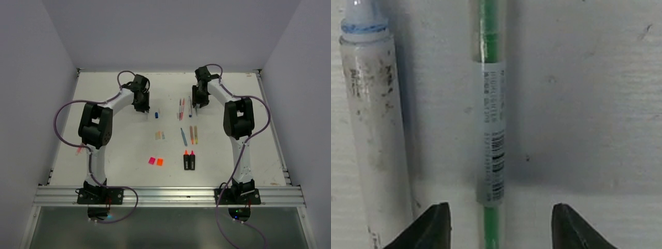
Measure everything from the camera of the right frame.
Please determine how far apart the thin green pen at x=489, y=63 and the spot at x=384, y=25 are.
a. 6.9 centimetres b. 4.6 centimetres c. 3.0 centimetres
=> c
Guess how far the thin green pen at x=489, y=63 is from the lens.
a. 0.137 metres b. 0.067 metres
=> a
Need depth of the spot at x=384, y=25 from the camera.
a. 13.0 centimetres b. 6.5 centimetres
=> a
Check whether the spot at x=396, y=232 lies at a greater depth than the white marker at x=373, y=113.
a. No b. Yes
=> b
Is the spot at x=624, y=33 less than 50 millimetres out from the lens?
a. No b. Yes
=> a
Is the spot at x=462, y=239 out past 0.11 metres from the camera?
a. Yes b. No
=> a
